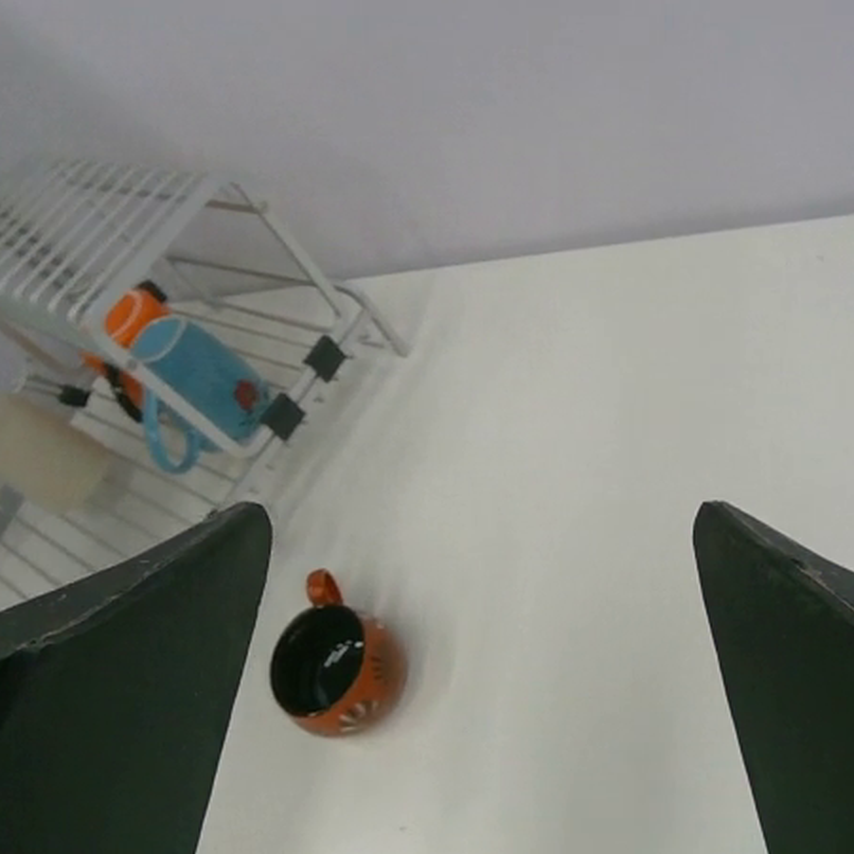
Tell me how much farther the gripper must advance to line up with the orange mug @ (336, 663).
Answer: 4.5 inches
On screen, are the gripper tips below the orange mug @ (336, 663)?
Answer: no
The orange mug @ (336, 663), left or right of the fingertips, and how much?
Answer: 4.2 inches left
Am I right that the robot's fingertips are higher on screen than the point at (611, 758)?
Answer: yes
